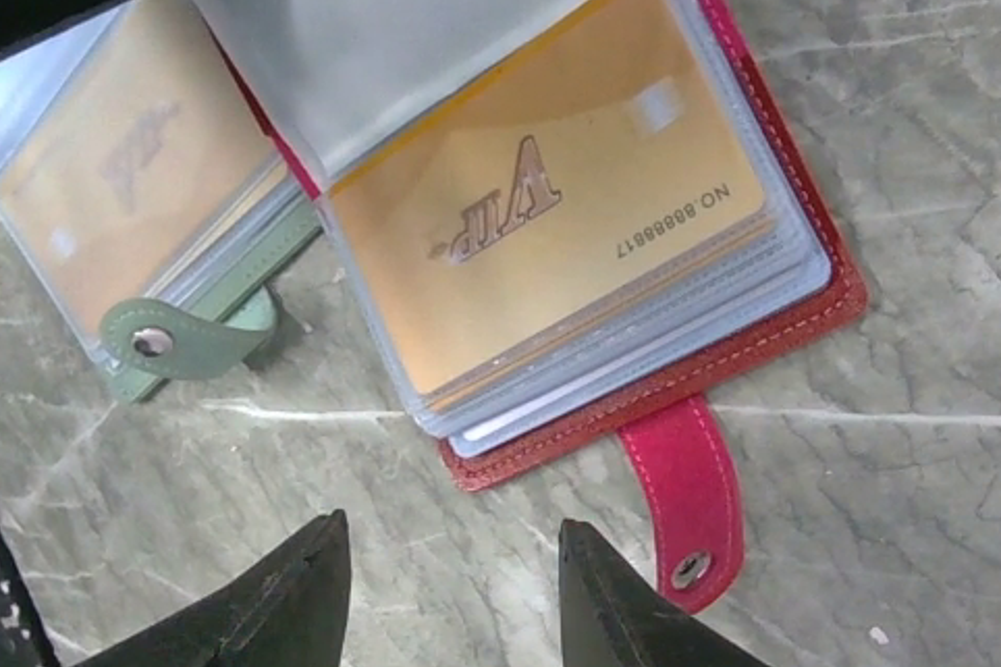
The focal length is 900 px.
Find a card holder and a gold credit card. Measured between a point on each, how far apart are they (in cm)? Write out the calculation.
Card holder: at (121, 152), depth ~ 24.1 cm
Gold credit card: at (536, 202), depth ~ 18.8 cm
Difference across the image ~ 11.1 cm
Depth difference = 24.1 - 18.8 = 5.3 cm
Straight-line distance = sqrt(difference across the image**2 + depth difference**2) = sqrt(11.1**2 + 5.3**2) = 12.3 cm
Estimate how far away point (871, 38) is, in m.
0.175
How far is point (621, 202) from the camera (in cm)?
18.0
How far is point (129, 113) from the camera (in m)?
0.237
